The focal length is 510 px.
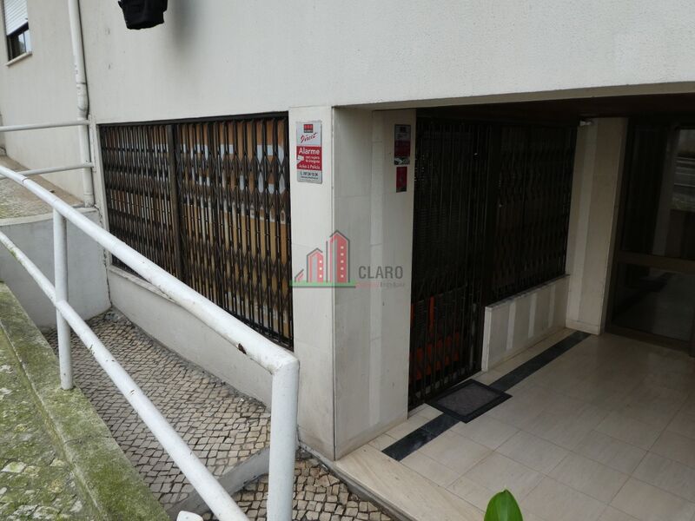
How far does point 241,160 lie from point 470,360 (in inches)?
102

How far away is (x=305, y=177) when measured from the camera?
3.04m

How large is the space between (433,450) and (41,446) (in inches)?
95.5

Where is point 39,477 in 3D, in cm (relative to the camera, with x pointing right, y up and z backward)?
(-99, -70, -162)

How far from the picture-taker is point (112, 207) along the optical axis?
578cm

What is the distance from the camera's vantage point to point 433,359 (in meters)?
4.05

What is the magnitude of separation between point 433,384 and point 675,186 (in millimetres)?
3176

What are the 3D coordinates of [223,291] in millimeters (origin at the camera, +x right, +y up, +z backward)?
(-1045, -260, -4266)

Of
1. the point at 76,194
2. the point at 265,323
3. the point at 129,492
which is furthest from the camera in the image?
the point at 76,194

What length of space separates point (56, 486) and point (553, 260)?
5014 mm

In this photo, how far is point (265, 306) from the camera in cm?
379

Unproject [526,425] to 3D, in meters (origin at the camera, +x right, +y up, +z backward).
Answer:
(1.33, -1.24, -3.78)

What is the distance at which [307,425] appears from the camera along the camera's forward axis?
3357mm

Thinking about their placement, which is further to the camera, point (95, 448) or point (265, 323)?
point (265, 323)

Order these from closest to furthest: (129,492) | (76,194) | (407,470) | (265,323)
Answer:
1. (129,492)
2. (407,470)
3. (265,323)
4. (76,194)

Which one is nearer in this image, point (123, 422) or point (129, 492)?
point (129, 492)

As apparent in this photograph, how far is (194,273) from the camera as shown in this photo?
4629 mm

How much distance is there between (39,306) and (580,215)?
5763 millimetres

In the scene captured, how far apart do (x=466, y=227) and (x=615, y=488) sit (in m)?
2.07

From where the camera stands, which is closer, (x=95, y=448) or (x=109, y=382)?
(x=95, y=448)

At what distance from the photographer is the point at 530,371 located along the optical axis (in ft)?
15.3

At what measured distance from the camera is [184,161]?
4398 millimetres

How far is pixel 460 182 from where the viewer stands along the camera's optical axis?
3.97 m
